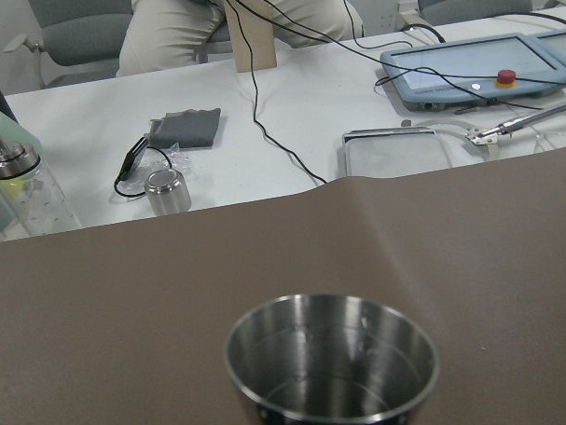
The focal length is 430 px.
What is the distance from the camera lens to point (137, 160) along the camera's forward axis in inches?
27.31

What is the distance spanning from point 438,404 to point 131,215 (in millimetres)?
498

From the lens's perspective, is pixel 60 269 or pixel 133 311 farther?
pixel 60 269

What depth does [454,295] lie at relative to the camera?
1.149 feet

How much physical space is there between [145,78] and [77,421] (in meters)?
0.882

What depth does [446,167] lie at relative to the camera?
59.1 cm

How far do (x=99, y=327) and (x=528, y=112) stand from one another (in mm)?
736

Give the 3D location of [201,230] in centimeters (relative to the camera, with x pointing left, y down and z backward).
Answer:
(8.3, 1.9, -44.2)

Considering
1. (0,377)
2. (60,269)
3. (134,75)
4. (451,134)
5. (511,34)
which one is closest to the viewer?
(0,377)

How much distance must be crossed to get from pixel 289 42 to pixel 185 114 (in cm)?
47.8

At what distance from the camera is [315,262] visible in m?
0.394

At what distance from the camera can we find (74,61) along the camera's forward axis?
77.26 inches

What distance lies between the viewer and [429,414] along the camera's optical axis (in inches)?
11.10

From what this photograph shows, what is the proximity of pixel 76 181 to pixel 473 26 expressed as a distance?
0.945 m

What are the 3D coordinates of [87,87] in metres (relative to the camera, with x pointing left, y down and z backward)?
(0.464, -0.297, -1.029)

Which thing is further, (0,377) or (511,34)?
(511,34)

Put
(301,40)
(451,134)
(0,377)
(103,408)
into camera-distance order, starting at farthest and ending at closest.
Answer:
1. (301,40)
2. (451,134)
3. (0,377)
4. (103,408)

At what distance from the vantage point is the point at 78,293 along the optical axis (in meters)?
0.395

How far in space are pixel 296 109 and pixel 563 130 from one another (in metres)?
0.450

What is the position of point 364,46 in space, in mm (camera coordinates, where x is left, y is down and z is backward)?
(-192, -394, -1032)

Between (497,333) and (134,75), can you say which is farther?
(134,75)

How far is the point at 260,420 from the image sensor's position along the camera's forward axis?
192 millimetres

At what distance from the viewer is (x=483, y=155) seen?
66.1 centimetres
